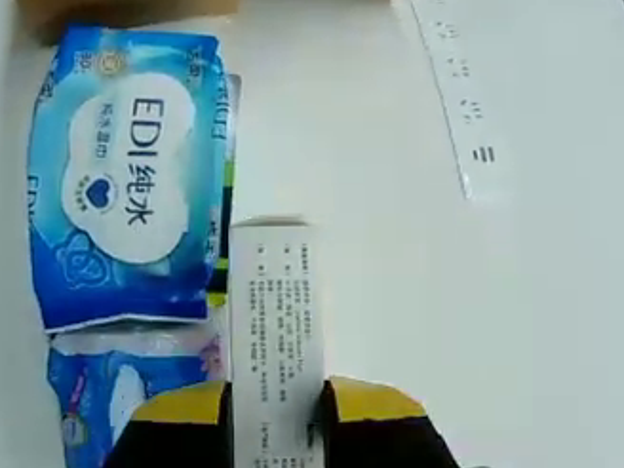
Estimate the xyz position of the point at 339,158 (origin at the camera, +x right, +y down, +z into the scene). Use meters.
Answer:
(0.020, -0.053, 0.279)

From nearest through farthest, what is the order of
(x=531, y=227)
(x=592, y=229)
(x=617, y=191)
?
(x=531, y=227), (x=592, y=229), (x=617, y=191)

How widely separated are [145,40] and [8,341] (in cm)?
21.1

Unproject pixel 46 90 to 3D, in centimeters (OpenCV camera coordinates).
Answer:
(-15.7, -8.4, 18.9)

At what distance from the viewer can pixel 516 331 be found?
0.310m

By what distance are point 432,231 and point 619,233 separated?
11.68 inches

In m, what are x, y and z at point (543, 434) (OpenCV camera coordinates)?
(0.231, 0.200, 0.311)

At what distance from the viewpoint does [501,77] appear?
0.346m

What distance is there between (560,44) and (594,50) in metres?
0.104

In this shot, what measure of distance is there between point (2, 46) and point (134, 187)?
0.590 feet

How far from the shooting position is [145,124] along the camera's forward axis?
0.205m

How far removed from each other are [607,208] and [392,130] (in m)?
0.305

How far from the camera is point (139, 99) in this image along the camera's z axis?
20.5 centimetres

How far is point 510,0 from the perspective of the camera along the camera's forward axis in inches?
14.92

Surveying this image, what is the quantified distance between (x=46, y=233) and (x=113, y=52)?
11.3 centimetres

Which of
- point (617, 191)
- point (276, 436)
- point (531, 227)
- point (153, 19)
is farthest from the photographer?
point (617, 191)

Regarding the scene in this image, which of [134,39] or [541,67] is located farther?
[541,67]

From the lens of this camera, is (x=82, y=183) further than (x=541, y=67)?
No

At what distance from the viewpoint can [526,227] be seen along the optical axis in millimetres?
327

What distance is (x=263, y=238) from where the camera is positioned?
0.400ft

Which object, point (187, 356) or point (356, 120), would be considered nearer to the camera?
point (187, 356)

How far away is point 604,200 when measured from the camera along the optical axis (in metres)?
0.377

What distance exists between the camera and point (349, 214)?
0.905ft
